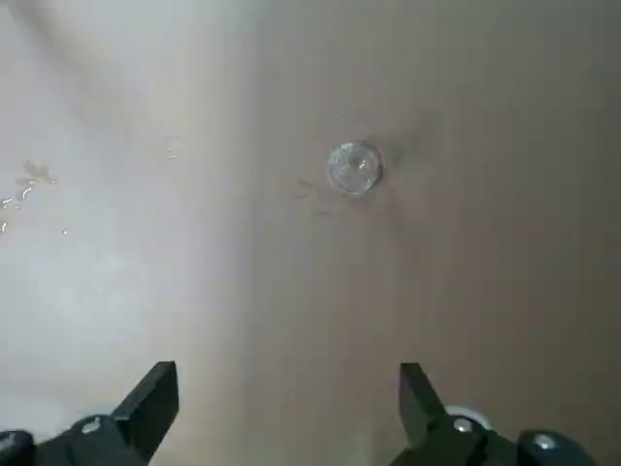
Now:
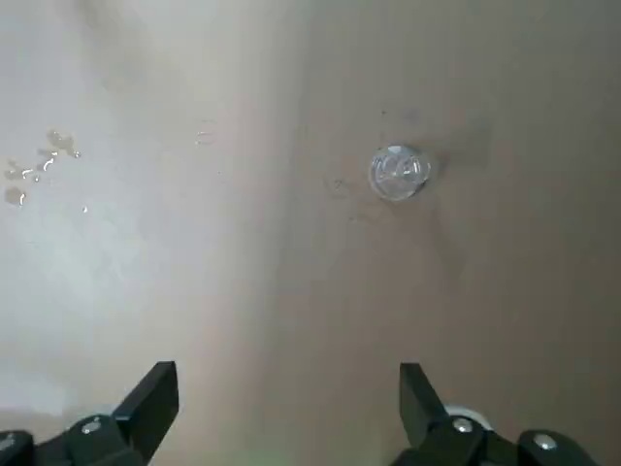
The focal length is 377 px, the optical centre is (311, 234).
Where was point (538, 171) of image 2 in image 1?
[487, 154]
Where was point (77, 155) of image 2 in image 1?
[53, 181]
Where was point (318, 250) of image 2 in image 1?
[287, 250]
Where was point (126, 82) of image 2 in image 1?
[94, 109]
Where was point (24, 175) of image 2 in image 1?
[5, 204]
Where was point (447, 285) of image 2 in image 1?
[414, 272]
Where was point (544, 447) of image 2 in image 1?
on the gripper
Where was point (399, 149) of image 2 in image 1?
[352, 145]
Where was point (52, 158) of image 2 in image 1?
[30, 186]
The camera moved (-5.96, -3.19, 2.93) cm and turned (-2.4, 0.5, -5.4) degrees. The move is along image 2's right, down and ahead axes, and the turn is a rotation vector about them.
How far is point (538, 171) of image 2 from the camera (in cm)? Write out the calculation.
Same point in image 1: (487, 154)
Lens distortion: small
With the camera's turn undone = (487, 154) rotated by (2.4, -0.5, 5.4) degrees = (492, 155)
Disparity in x = 492 - 538 = -46 px
Pixels from centre = 492 - 311 = 181 px
Depth = (focal length · move right - pixels from centre · move ahead) / disparity = (377 · (-5.96) - 181 · 2.93) / (-46) = (-2246.92 - 530.33) / (-46) = -2777.25 / (-46) = 60.4 cm
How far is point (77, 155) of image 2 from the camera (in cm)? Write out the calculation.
Same point in image 1: (53, 181)
Lens distortion: small
With the camera's turn undone = (53, 181) rotated by (2.4, -0.5, 5.4) degrees = (53, 140)
Disparity in x = 53 - 77 = -24 px
Pixels from centre = 53 - 311 = -258 px
Depth = (focal length · move right - pixels from centre · move ahead) / disparity = (377 · (-5.96) - (-258) · 2.93) / (-24) = (-2246.92 - (-755.94)) / (-24) = -1490.98 / (-24) = 62.1 cm
